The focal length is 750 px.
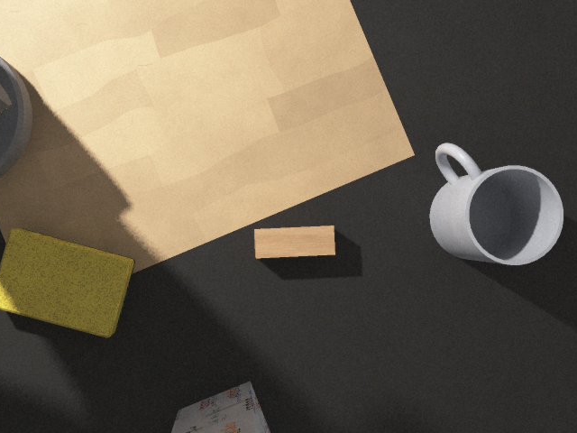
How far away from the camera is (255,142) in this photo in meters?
0.700

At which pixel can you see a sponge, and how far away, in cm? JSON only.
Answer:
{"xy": [62, 282], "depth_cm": 65.5}

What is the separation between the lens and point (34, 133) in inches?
26.99

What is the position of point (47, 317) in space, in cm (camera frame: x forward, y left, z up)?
(65.3, 21.1, -8.8)

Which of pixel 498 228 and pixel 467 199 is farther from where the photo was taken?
pixel 498 228

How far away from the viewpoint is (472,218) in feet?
2.327

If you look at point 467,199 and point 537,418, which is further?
point 537,418

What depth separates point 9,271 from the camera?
2.138ft

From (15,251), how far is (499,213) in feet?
1.449

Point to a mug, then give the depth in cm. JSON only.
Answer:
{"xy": [497, 213], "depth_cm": 71.1}

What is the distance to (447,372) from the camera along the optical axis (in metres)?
0.709

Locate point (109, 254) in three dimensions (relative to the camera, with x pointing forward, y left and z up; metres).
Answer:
(0.660, 0.158, -0.034)

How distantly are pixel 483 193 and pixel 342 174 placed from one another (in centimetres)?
13.4

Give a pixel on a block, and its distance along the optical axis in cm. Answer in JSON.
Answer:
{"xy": [294, 242], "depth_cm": 67.2}

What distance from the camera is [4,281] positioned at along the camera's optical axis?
65.1 cm

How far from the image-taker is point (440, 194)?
27.39 inches

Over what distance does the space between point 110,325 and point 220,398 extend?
0.386 feet

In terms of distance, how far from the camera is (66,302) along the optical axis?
2.148ft

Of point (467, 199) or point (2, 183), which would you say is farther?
point (2, 183)

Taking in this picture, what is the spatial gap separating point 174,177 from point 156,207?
32 mm
